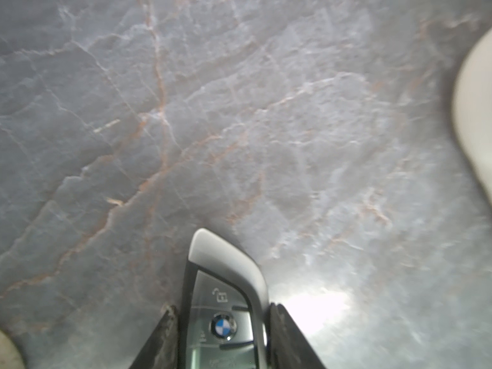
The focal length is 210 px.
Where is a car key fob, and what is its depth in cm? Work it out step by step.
Location: (225, 297)
Edge pixels: (181, 305), (268, 306)
Apparent size = √((268 − 181)² + (306 − 305)²) = 87 px
Real size ≈ 3.5 cm
Distance = focal length × real size ÷ apparent size = 210 × 3.5 ÷ 87 = 8.4 cm
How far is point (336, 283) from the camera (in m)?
0.111
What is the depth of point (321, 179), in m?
0.107
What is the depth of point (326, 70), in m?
0.105
